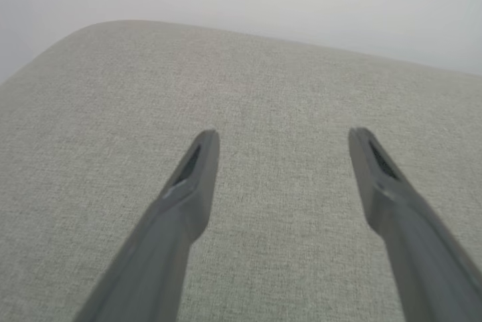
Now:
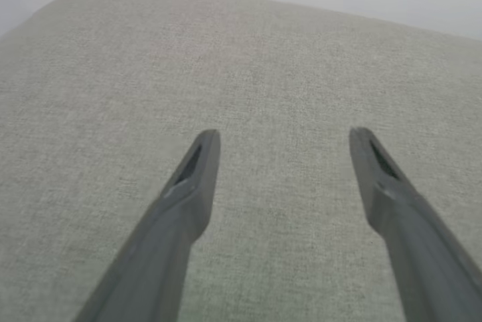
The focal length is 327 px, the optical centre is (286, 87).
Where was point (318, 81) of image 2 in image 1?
[300, 116]
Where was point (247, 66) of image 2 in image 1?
[237, 102]
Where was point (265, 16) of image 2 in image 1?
[255, 54]
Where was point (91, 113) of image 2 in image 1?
[98, 148]
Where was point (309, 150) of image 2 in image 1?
[289, 179]
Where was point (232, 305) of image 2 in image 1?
[217, 315]
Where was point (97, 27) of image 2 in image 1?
[103, 67]
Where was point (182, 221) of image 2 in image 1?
on the gripper
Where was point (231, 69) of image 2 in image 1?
[222, 105]
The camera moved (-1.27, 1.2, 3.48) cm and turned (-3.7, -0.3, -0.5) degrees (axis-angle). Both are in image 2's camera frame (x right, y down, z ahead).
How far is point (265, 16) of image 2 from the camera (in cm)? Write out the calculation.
Match in image 1: (255, 54)
Lens distortion: small
Without the rotation = (255, 54) rotated by (3.7, 0.3, 0.5) degrees = (257, 32)
Parallax in y = 32 − 16 = 16 px
Pixels from centre = 32 − 87 = -55 px
Depth = (focal length × move down − pixels from centre × move ahead) / parallax = (327 × 1.2 − (-55) × 3.48) / 16 = (392.4 − (-191.4)) / 16 = 583.8 / 16 = 36.5 cm
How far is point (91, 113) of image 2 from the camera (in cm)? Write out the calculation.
Match in image 1: (98, 148)
Lens distortion: small
Without the rotation = (98, 148) rotated by (3.7, 0.3, 0.5) degrees = (102, 125)
Parallax in y = 125 − 113 = 12 px
Pixels from centre = 125 − 87 = 38 px
Depth = (focal length × move down − pixels from centre × move ahead) / parallax = (327 × 1.2 − 38 × 3.48) / 12 = (392.4 − 132.24) / 12 = 260.16 / 12 = 21.7 cm
